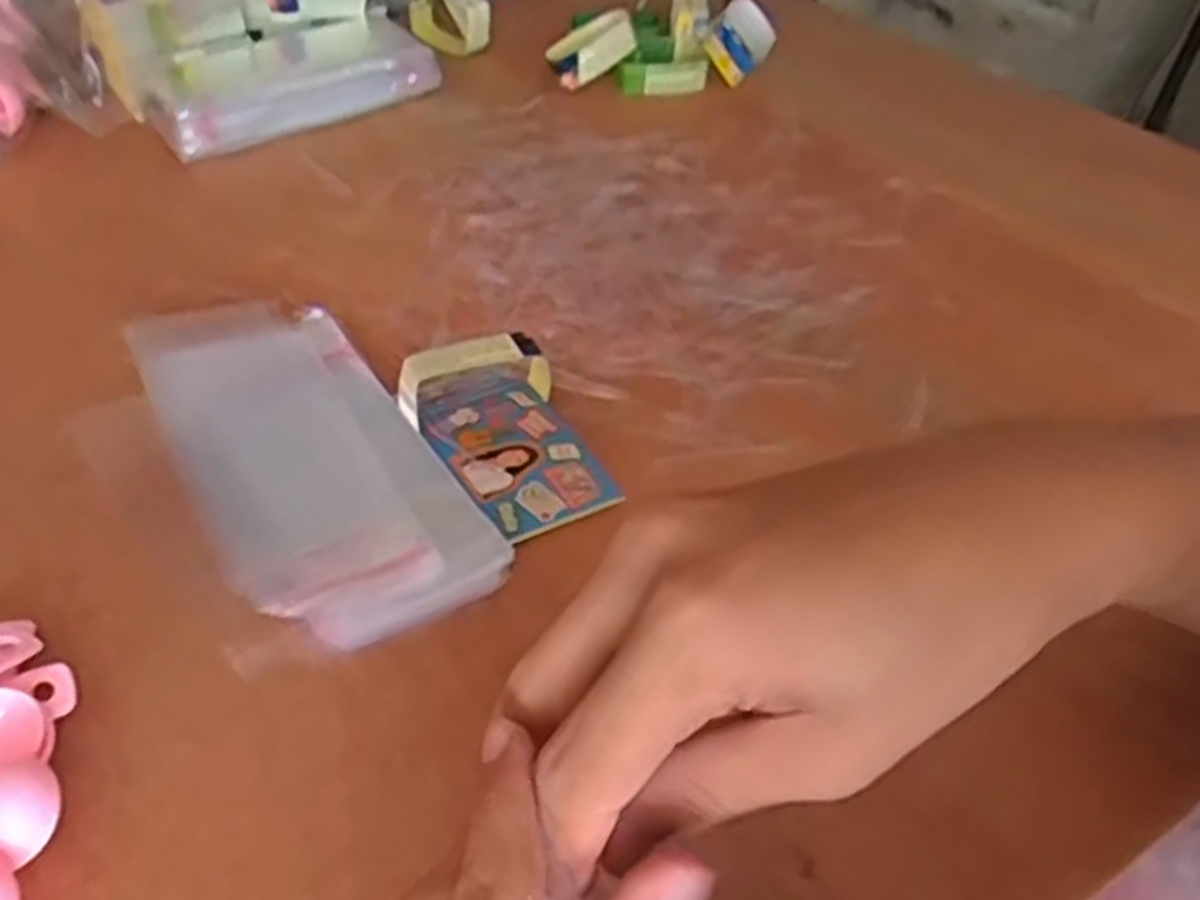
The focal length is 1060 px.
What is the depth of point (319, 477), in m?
0.468
